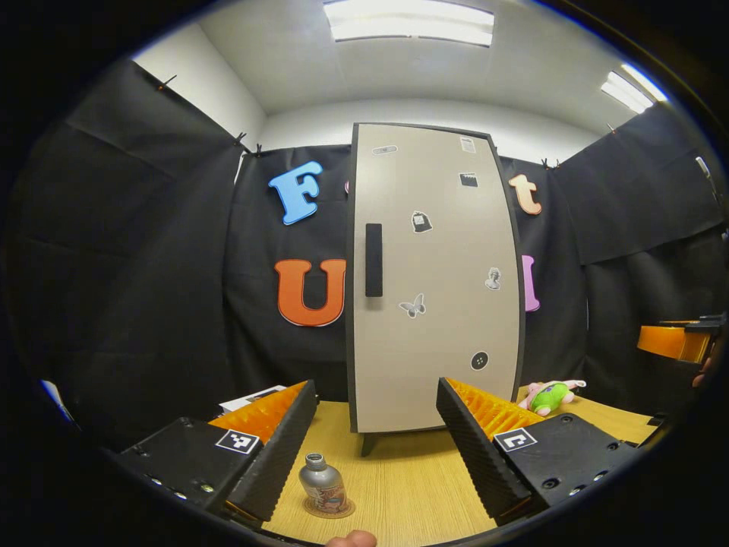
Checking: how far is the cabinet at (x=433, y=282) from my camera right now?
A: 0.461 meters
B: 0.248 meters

A

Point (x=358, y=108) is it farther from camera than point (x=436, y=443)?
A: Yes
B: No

A

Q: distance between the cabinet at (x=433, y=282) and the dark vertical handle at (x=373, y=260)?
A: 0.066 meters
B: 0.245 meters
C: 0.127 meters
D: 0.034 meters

C

